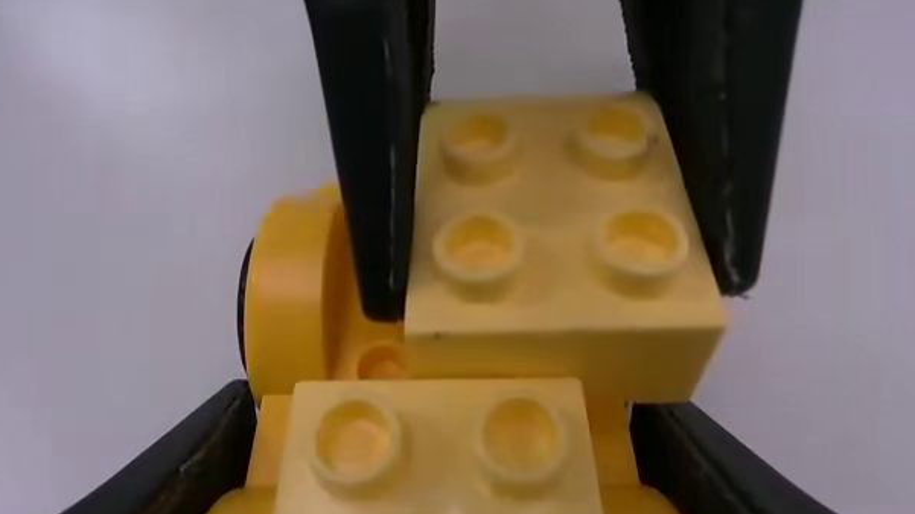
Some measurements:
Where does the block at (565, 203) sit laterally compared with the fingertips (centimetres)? Right by 1.4 cm.
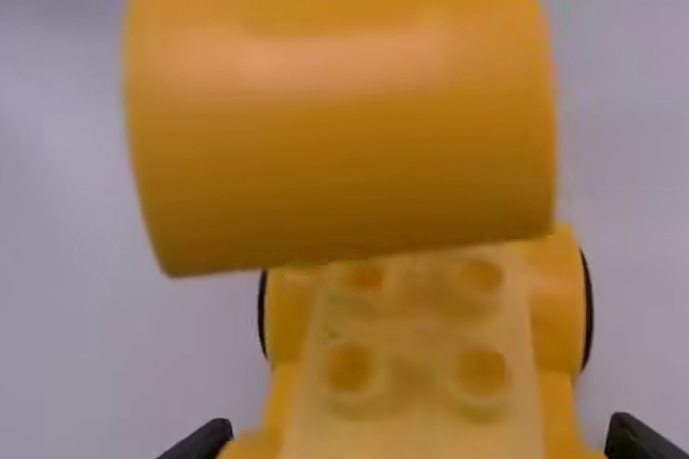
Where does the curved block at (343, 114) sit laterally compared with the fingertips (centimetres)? Left by 0.6 cm.
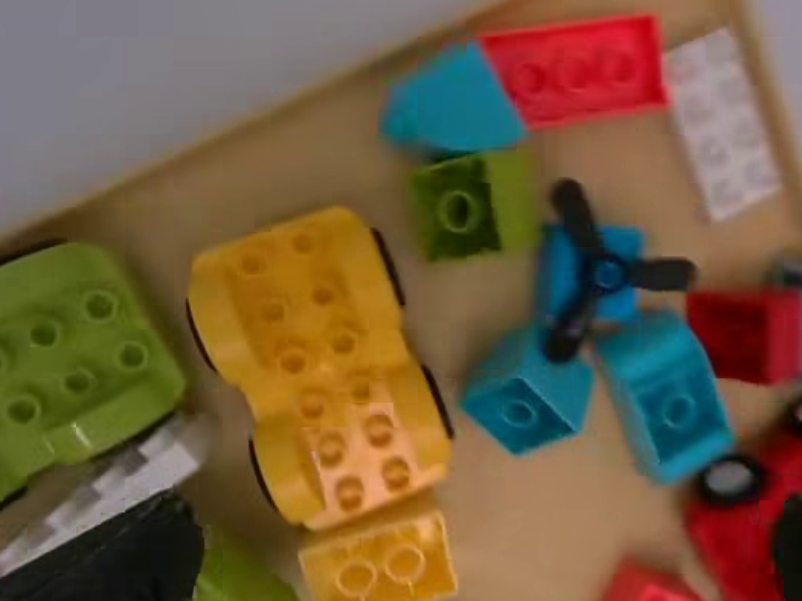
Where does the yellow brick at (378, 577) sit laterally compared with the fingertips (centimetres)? Left by 3.4 cm.
